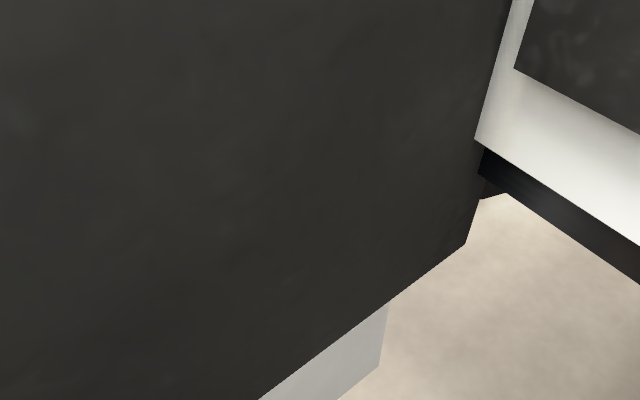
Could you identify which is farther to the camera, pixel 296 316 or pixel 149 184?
pixel 296 316

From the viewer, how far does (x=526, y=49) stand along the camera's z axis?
37.4 cm

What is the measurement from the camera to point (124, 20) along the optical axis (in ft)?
0.68

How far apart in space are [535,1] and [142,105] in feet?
0.89

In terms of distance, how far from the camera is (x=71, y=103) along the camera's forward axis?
0.21 metres

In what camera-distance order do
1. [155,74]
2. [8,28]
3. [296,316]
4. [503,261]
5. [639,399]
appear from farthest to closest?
[503,261] > [639,399] > [296,316] > [155,74] > [8,28]

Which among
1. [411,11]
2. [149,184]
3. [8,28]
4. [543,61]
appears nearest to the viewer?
[8,28]

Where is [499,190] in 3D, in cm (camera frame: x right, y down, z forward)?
(32.6, -1.7, 93.7)

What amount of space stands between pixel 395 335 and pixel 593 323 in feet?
2.74

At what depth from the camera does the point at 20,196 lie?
0.733ft

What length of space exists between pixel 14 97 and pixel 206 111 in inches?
3.44

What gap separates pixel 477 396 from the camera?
6.404 feet

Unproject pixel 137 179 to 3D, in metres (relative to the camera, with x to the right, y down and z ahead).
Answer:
(-0.091, -0.010, 0.259)

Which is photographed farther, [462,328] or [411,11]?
[462,328]

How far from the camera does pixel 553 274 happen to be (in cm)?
232.7

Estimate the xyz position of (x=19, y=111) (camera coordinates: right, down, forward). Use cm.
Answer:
(-11.8, -3.5, 20.2)

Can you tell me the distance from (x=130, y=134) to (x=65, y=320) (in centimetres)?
11.8

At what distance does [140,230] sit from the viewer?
28.0cm

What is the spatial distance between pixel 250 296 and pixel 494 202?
2425 mm

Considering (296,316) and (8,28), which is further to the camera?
(296,316)

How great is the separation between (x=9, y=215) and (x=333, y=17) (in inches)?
7.32

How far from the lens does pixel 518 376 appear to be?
200.5 centimetres

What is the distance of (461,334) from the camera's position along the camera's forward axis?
212.7 centimetres
